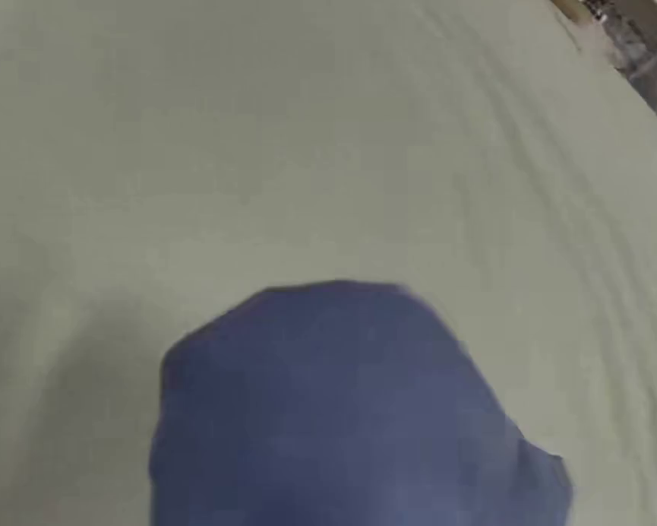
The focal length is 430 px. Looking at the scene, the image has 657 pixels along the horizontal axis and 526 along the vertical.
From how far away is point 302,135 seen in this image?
0.253 metres

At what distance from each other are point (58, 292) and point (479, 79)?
37.3cm

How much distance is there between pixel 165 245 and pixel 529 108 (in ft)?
1.210

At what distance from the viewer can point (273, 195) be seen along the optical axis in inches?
8.91

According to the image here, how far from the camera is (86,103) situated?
0.210 meters

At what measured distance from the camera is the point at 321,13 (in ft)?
1.060

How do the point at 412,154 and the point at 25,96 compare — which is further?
the point at 412,154

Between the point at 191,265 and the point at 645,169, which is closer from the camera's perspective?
the point at 191,265

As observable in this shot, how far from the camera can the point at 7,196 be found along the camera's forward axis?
0.173 metres

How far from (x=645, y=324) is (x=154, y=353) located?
1.343ft

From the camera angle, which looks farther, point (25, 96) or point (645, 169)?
point (645, 169)

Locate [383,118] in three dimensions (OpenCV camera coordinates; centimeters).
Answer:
(3.6, -10.0, 28.9)

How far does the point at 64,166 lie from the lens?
0.624 ft

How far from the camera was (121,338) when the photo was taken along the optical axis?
16.8 centimetres

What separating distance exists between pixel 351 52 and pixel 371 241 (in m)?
0.166

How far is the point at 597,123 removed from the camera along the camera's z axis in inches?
19.08

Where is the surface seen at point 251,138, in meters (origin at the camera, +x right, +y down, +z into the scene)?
(-0.042, -0.071, 0.238)

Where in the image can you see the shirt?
(317, 477)
